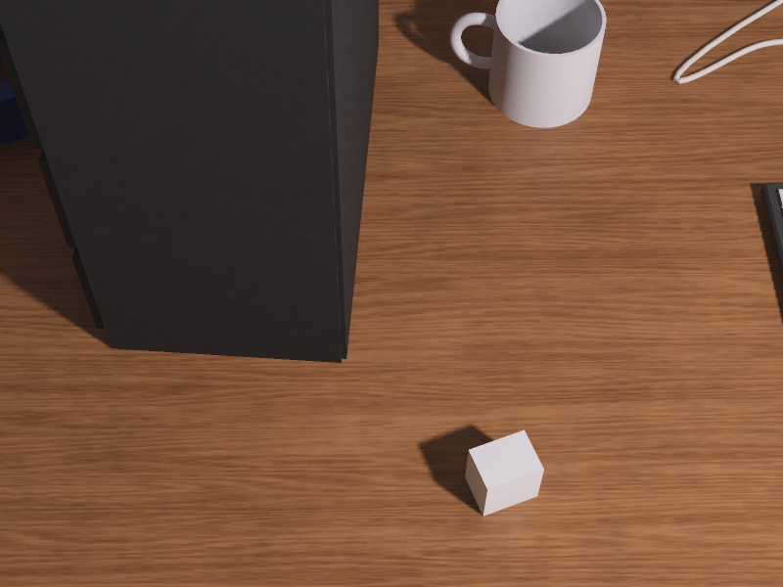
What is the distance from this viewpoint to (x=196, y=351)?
92.9cm

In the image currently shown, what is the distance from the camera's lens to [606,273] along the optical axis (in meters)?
0.974

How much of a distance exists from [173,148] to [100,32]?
9.4cm

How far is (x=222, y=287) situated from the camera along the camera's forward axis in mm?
855

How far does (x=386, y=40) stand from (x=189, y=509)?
1.509ft

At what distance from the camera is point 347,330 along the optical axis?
36.38 inches

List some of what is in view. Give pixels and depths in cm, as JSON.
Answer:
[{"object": "mug", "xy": [534, 74], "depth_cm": 100.5}]

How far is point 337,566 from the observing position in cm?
84.2

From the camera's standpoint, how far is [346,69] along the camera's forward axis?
0.766 m

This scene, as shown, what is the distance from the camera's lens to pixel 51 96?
706 millimetres

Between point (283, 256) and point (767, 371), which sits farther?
point (767, 371)

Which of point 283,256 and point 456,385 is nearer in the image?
point 283,256

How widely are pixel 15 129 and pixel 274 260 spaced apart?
1.080 feet

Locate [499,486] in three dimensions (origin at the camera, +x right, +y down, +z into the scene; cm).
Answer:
(7.1, 12.6, 83.1)

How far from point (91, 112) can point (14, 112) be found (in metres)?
0.334

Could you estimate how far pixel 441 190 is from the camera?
101.7 cm

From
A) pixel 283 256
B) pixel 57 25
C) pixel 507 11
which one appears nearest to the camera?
pixel 57 25

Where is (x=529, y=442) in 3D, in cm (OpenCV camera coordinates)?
(9.1, 9.9, 84.7)
